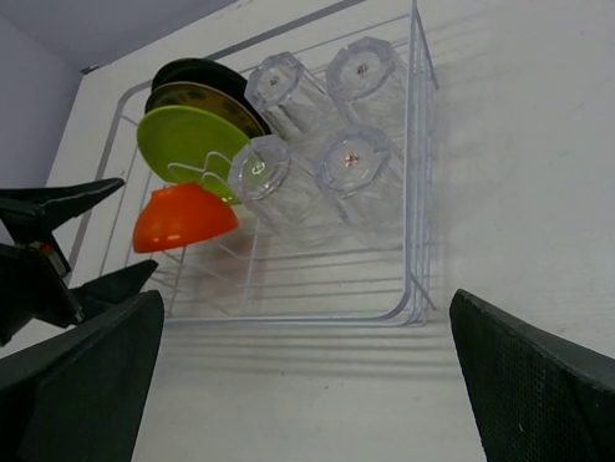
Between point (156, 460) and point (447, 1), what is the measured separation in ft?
1.94

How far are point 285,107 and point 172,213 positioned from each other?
5.88 inches

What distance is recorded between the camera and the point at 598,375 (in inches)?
3.25

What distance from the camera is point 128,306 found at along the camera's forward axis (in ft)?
0.41

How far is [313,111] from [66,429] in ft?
1.40

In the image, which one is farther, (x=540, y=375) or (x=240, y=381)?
(x=240, y=381)

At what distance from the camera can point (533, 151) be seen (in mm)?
422

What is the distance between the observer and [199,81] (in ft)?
1.67

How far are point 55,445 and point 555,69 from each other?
48.2cm

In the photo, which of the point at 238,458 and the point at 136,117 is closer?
the point at 238,458

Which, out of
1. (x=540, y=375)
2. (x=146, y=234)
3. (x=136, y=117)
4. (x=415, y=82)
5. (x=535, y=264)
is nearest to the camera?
(x=540, y=375)

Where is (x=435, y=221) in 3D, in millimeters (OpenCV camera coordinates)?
(116, -9, 448)

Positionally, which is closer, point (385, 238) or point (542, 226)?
point (542, 226)

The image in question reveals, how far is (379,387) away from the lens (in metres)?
0.41

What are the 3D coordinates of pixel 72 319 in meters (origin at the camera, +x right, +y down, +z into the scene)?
(-0.191, 0.072, 0.397)

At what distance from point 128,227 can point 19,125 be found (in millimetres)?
399

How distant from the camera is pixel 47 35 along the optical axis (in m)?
0.95

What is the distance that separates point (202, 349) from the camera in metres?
0.54

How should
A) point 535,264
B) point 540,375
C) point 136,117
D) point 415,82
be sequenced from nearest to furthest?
1. point 540,375
2. point 535,264
3. point 415,82
4. point 136,117

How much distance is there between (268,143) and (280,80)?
7.3 centimetres

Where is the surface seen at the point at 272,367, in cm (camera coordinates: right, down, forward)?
(-3.5, 13.4, 48.0)

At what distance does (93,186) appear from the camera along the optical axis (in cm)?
40.5

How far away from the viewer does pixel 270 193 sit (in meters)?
0.42
